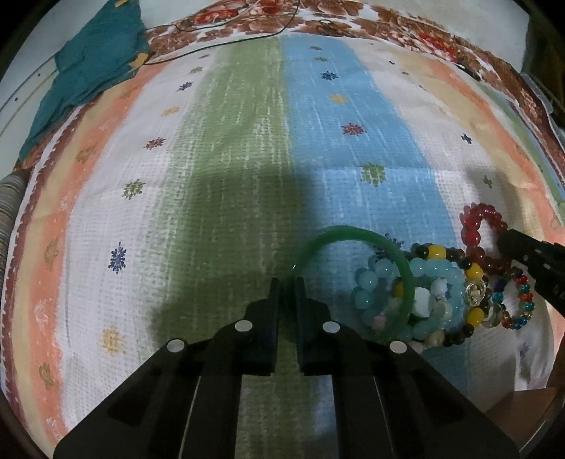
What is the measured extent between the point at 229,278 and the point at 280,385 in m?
0.07

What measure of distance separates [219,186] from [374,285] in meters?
0.12

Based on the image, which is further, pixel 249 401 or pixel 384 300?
pixel 384 300

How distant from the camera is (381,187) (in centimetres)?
14.5

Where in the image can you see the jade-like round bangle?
(353, 279)

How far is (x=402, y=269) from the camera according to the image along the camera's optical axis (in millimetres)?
112

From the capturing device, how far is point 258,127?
6.85 inches

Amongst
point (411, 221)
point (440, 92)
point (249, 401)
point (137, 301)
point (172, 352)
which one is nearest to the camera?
point (172, 352)

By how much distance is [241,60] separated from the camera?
0.25 m

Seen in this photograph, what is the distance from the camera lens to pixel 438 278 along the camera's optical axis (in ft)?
0.35

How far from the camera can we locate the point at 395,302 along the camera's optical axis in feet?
0.36

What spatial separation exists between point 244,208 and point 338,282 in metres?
0.07

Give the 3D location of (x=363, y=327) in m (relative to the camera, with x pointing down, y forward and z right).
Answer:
(0.052, 0.108, 0.043)

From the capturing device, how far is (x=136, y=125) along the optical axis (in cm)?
18.9

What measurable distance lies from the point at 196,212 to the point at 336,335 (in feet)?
0.38

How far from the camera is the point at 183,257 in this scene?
12.3 cm

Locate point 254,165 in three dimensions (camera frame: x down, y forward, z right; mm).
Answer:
(-50, 155, -23)

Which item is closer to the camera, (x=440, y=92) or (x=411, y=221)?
(x=411, y=221)
